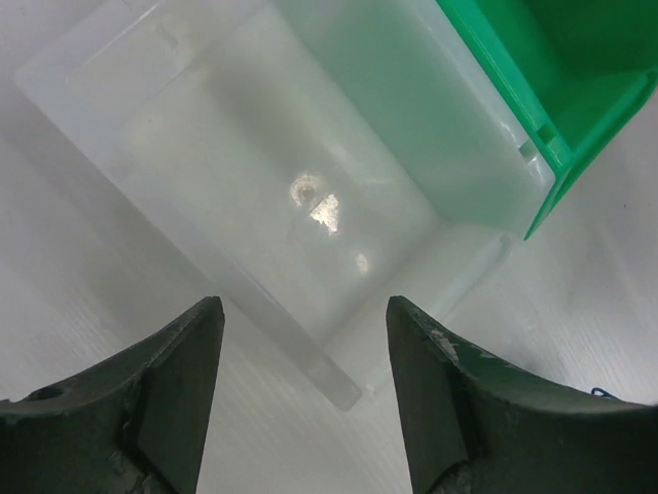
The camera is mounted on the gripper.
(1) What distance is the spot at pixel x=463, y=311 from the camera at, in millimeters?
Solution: 259 millimeters
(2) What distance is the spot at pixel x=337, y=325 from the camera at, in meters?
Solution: 0.231 meters
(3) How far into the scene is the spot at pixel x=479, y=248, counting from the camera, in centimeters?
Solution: 20.8 centimeters
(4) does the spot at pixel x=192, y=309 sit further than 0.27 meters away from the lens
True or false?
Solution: False
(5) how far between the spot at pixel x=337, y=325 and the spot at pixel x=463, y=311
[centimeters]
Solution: 7.8 centimeters
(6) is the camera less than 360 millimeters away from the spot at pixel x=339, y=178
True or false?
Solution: True
